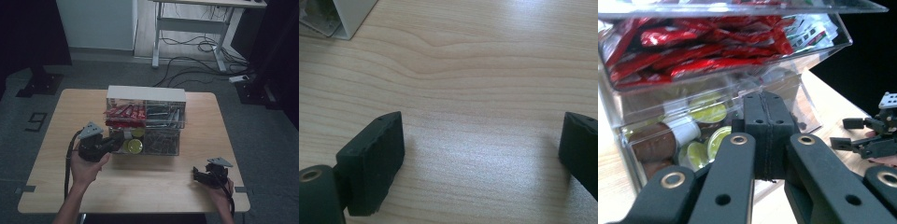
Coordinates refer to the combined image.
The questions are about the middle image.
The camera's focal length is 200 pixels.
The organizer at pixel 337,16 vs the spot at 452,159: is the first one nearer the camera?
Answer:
No
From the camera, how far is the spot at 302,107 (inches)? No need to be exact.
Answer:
Around 5 in
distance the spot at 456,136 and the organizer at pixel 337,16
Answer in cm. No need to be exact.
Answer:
Around 12 cm
